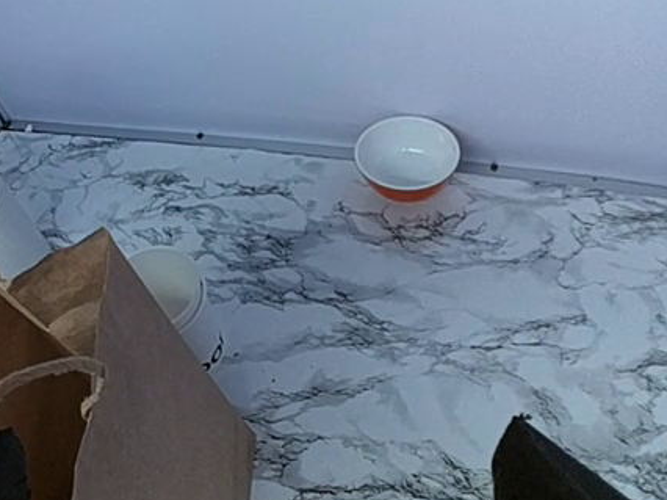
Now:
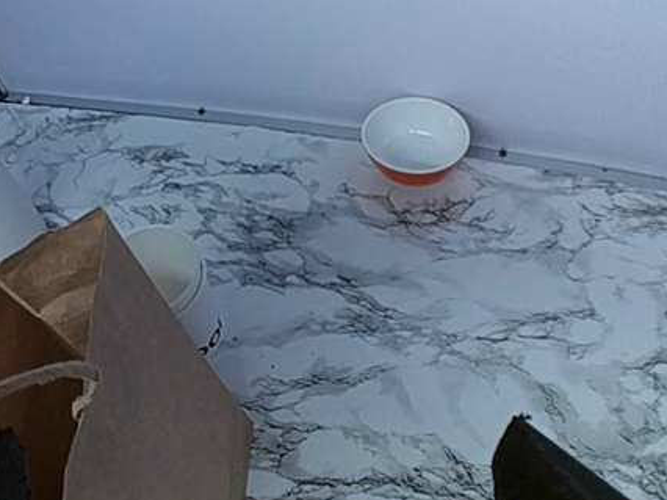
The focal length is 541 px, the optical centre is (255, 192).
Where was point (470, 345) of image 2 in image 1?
[465, 354]
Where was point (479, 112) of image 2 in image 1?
[470, 128]
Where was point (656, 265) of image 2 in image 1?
[647, 270]
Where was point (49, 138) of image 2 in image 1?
[52, 165]
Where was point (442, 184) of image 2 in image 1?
[434, 199]
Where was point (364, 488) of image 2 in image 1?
[364, 494]
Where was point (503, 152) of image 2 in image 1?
[494, 166]
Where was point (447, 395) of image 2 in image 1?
[443, 403]
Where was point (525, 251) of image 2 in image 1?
[516, 261]
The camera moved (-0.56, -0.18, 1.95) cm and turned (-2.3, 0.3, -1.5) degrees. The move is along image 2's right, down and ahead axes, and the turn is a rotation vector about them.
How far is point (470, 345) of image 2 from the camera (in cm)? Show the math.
Match in image 1: (465, 354)
Lens distortion: too large to triangulate
Depth ≈ 45.3 cm
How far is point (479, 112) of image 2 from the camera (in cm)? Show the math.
Match in image 1: (470, 128)
Lens distortion: too large to triangulate
Depth ≈ 58.2 cm
